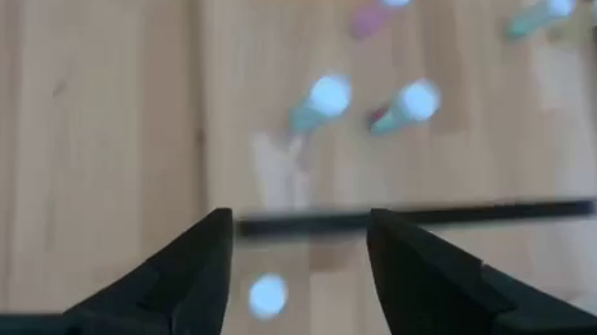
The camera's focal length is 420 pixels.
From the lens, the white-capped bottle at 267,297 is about 29 cm away.
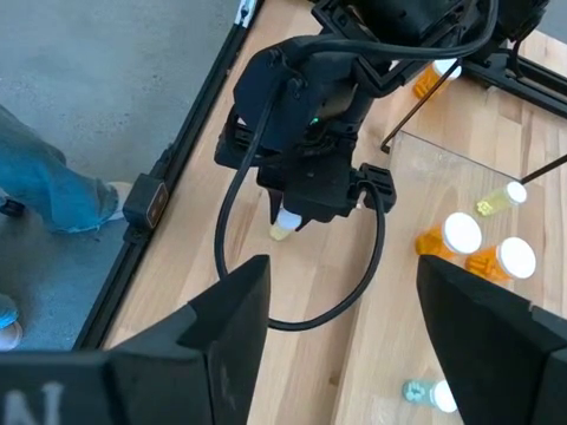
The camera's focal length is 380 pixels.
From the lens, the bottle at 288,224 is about 41 cm away.
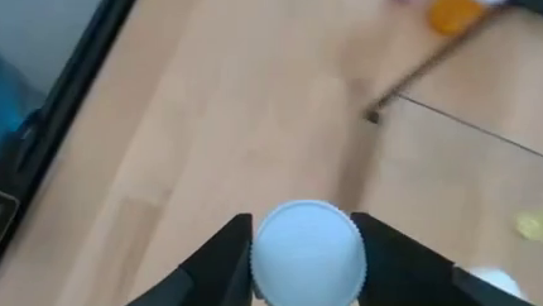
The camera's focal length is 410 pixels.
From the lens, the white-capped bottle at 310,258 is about 9 cm away.
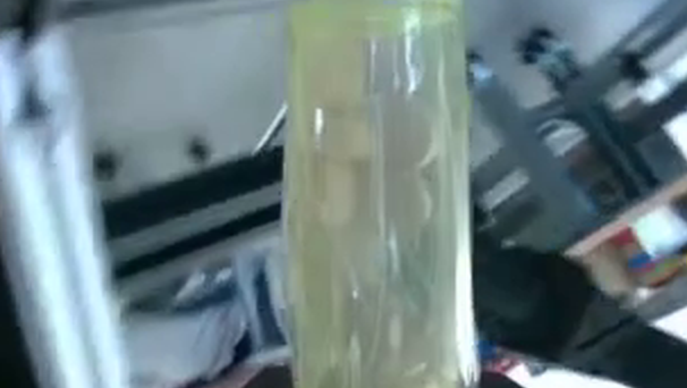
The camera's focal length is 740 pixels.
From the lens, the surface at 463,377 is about 9 cm away.
